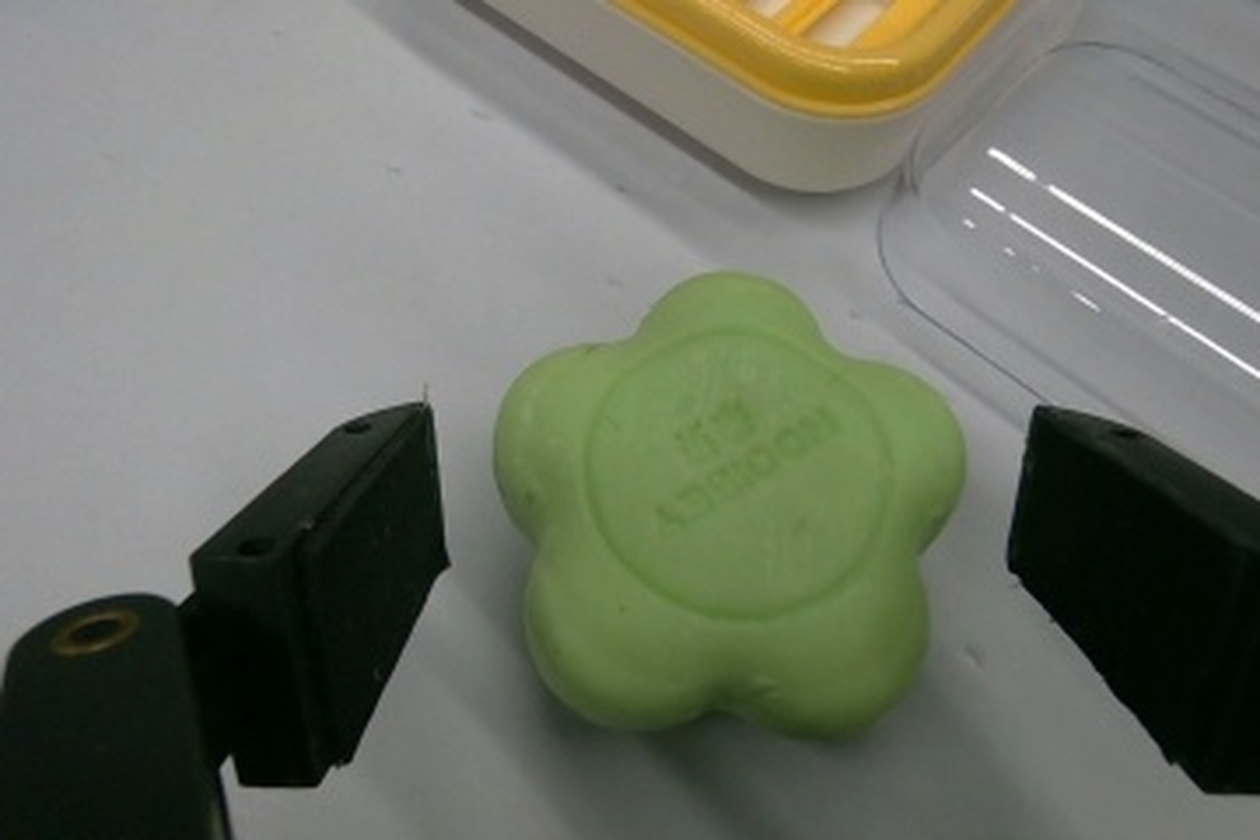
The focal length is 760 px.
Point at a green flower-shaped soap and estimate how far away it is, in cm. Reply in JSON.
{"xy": [726, 502], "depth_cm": 9.3}
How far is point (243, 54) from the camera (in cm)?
16.9
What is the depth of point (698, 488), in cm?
9.4
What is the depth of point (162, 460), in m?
0.130
